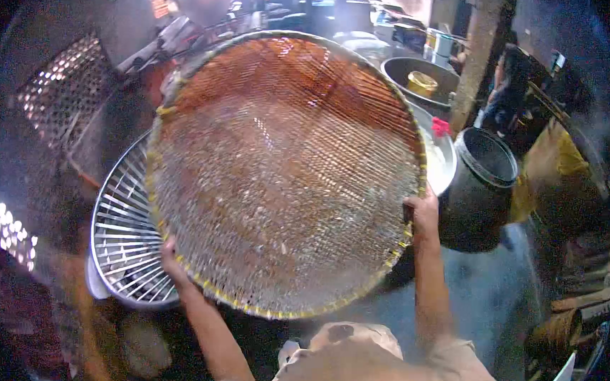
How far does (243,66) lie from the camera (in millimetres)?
399

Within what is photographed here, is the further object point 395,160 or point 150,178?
point 395,160

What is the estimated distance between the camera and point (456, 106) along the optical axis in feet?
3.258

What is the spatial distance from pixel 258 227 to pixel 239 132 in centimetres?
20.3

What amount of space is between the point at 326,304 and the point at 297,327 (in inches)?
15.58

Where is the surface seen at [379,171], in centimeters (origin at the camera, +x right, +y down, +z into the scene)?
(16.0, -4.0, 45.4)

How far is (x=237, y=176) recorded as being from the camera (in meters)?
0.444

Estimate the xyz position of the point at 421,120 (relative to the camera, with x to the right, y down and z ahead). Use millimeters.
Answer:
(650, -390, 1061)

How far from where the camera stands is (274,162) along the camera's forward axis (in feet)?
1.545

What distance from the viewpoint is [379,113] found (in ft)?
1.446

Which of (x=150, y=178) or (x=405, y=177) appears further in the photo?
(x=405, y=177)

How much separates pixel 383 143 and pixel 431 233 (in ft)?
0.711

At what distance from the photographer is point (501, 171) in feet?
2.743

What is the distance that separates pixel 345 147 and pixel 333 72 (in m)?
0.170

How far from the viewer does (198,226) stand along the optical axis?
1.274 feet

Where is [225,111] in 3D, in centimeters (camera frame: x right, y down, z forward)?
(-16.9, -16.8, 42.4)

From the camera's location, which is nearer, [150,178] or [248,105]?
[150,178]

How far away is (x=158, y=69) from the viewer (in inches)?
54.03

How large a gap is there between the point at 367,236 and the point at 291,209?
0.562 feet

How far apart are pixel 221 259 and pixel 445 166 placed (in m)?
1.059

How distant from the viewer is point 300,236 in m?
0.454
